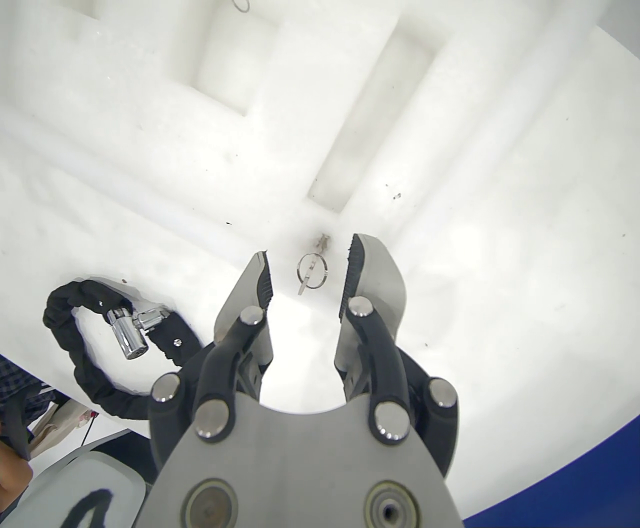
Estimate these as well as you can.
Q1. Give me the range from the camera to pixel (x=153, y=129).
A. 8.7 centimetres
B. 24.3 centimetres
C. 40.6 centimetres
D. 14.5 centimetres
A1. D

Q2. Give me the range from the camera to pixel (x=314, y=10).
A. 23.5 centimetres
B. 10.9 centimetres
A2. B

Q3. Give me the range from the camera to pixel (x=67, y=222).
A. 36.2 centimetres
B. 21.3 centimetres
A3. B

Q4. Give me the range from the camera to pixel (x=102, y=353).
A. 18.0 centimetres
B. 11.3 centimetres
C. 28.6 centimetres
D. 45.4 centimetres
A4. C

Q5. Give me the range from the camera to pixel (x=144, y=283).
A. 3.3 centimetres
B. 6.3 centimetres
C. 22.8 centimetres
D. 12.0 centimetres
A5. C

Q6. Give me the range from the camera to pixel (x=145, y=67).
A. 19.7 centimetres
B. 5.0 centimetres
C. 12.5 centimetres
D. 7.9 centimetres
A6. C

